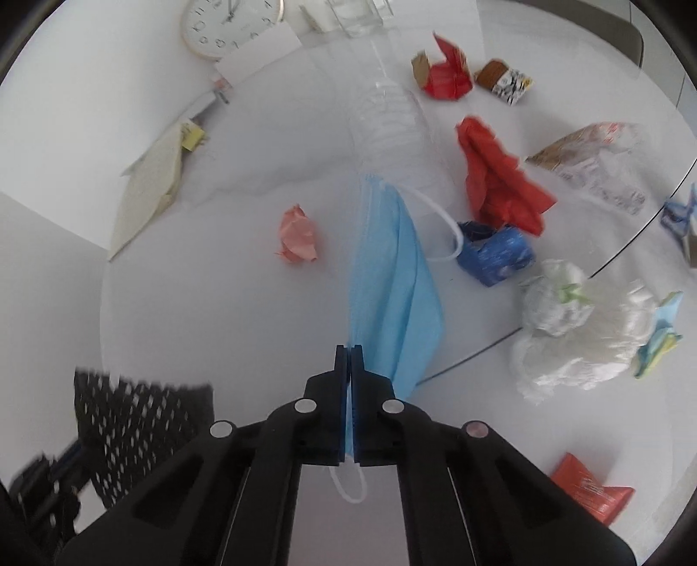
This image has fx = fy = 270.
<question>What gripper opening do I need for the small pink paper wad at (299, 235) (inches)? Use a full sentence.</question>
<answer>Side to side, the width of the small pink paper wad at (299, 235) is about 1.2 inches.</answer>
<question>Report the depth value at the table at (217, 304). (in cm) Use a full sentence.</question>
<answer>From the viewpoint of this photo, the table at (217, 304) is 24.4 centimetres away.</answer>
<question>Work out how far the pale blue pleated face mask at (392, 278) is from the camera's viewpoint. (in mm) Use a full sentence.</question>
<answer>The pale blue pleated face mask at (392, 278) sits 138 millimetres from the camera.</answer>
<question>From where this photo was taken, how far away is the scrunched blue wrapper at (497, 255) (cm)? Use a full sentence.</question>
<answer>The z-distance from the camera to the scrunched blue wrapper at (497, 255) is 13.6 centimetres.</answer>
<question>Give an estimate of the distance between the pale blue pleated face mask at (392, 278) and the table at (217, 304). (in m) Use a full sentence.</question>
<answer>As the crow flies, the pale blue pleated face mask at (392, 278) to the table at (217, 304) is 0.186 metres.</answer>
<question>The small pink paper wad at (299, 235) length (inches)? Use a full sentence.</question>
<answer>Physically, the small pink paper wad at (299, 235) is about 1.9 inches in length.</answer>
